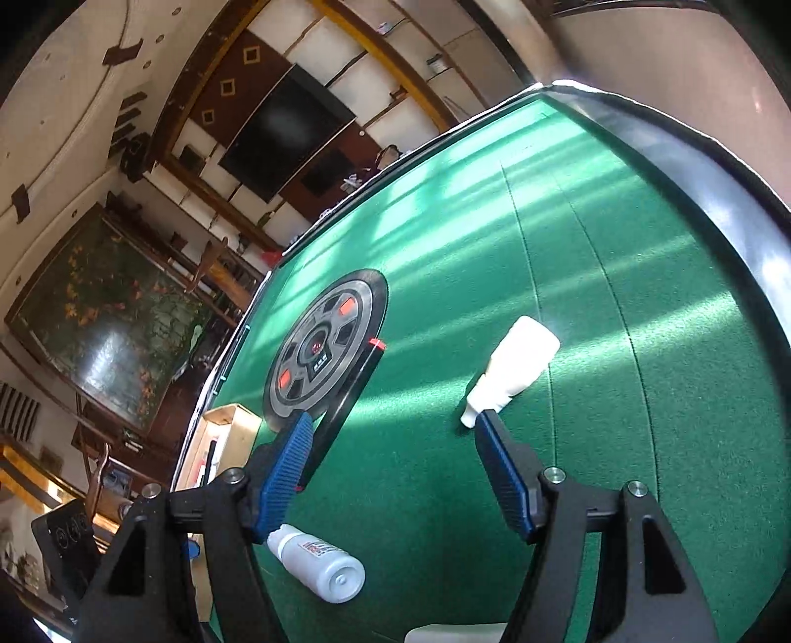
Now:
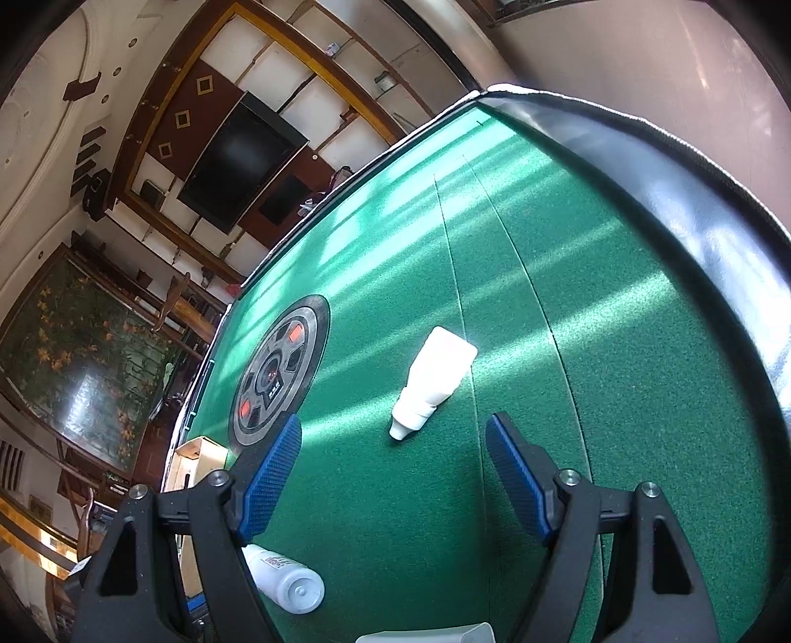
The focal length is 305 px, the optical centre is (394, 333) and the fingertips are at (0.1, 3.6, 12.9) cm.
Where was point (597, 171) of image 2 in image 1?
[672, 183]
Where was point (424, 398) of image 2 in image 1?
[504, 387]
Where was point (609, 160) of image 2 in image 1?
[683, 175]
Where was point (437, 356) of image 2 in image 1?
[522, 344]
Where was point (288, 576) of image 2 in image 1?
[331, 565]
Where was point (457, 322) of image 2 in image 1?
[533, 313]
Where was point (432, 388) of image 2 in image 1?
[513, 377]
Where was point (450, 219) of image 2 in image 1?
[522, 208]
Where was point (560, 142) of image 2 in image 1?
[635, 148]
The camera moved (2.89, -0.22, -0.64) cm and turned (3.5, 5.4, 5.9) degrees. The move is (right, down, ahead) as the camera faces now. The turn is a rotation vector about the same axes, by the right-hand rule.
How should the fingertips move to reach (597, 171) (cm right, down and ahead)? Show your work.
Same point in image 1: (672, 183)
Lens distortion: too large to triangulate
Depth by eye ≈ 15.6 cm
Right of the camera ≈ 14.3 cm
Down from the camera ≈ -11.4 cm
From the fingertips = (right, down, depth) - fingertips = (14.3, -11.4, 15.6) - (0.1, 3.6, 12.9) = (14.2, -15.0, 2.7) cm
Between the fingers? no
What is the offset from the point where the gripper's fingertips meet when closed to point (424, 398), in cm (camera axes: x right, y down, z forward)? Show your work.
Same point in image 1: (504, 387)
Lens distortion: too large to triangulate
Depth by eye ≈ 15.2 cm
Right of the camera = (x - centre x) * depth / focal length = (424 - 394) * 15.2 / 305 = 1.5 cm
Down from the camera = (y - centre y) * depth / focal length = (398 - 333) * 15.2 / 305 = 3.2 cm
From the fingertips = (right, down, depth) - fingertips = (1.5, 3.2, 15.2) - (0.1, 3.6, 12.9) = (1.4, -0.4, 2.3) cm
Between the fingers? no
